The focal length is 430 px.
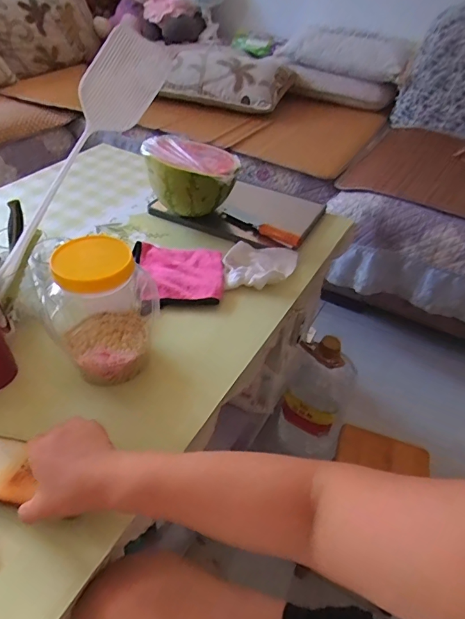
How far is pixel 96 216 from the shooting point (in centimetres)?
94.5

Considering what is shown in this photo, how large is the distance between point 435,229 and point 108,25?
6.586ft

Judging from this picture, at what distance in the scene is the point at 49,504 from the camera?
42.4 cm

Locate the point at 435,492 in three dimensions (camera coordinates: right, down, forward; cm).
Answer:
(13.8, 12.5, 29.3)

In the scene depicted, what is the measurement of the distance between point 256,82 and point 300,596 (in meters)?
1.57

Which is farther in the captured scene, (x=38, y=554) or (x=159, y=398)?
(x=159, y=398)

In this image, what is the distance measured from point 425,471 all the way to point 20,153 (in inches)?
61.15

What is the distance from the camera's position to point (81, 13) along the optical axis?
211.2cm

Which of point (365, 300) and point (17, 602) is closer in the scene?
point (17, 602)

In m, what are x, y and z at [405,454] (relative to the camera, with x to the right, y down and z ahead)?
(0.343, 0.290, 0.856)

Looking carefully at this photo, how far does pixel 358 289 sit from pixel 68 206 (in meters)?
0.83

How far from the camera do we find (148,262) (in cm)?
80.3

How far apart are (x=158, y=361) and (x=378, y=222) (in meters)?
0.82

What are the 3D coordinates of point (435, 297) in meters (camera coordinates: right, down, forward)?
(0.564, -0.033, 1.195)

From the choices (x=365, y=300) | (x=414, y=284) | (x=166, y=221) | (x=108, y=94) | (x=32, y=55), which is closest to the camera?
(x=108, y=94)

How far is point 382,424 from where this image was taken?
1.18 meters

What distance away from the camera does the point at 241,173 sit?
139.1cm

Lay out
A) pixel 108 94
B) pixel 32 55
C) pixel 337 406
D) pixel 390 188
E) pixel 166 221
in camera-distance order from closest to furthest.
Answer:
pixel 108 94
pixel 166 221
pixel 337 406
pixel 390 188
pixel 32 55

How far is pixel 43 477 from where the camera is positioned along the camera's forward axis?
16.57 inches

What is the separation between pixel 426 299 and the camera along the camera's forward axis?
121.5 centimetres

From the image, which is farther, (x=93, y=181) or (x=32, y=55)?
(x=32, y=55)

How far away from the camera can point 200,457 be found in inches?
16.05

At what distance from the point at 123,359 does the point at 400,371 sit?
107.8cm
